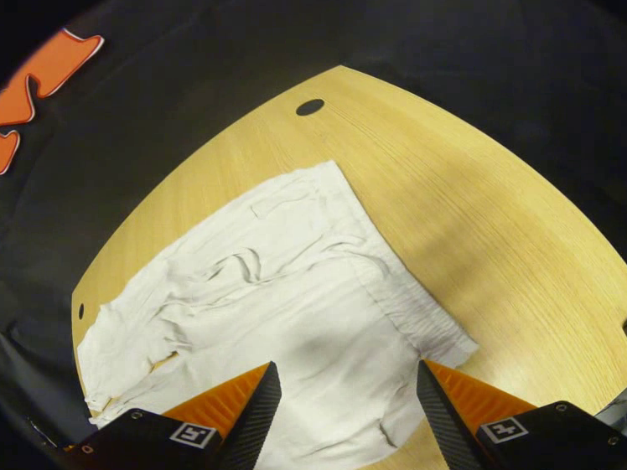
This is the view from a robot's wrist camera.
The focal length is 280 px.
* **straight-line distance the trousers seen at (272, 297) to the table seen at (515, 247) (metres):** 0.253
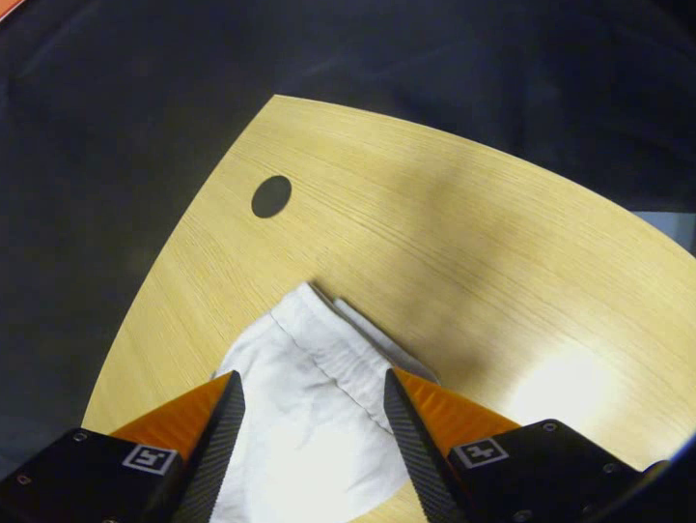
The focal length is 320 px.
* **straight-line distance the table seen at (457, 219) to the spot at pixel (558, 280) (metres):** 0.104
